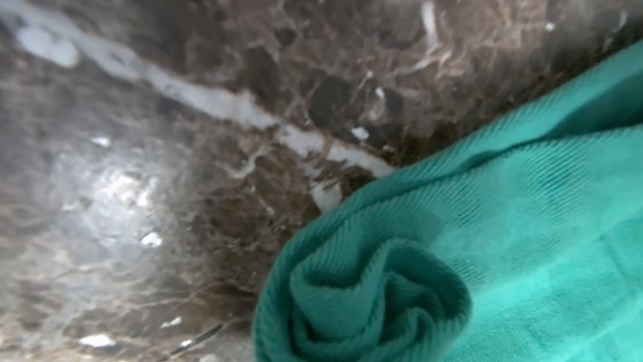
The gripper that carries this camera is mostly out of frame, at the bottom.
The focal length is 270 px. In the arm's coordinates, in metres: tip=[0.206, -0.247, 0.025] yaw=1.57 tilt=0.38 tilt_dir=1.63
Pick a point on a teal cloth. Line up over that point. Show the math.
Teal cloth: pixel (507, 275)
Spot straight below the gripper: (344, 329)
Error right in the picture ≈ 0.059 m
Error up in the picture ≈ 0.022 m
Picture right, in the arm's axes = (cos(yaw), sin(yaw)) = (cos(1.57), sin(1.57)) = (0.001, 1.000)
Picture up, in the arm's axes = (-sin(yaw), cos(yaw)) = (-1.000, 0.001)
Move = error right × picture right + error up × picture up = 0.059 × (0.001, 1.000) + 0.022 × (-1.000, 0.001) = (-0.022, 0.059) m
Goal = tip + move = (0.206, -0.247) + (-0.022, 0.059) = (0.184, -0.188) m
Length of the move = √((-0.022)² + 0.059²) = 0.063 m
Lined up before the move (within 0.02 m)? 0.063 ≥ 0.02, so no
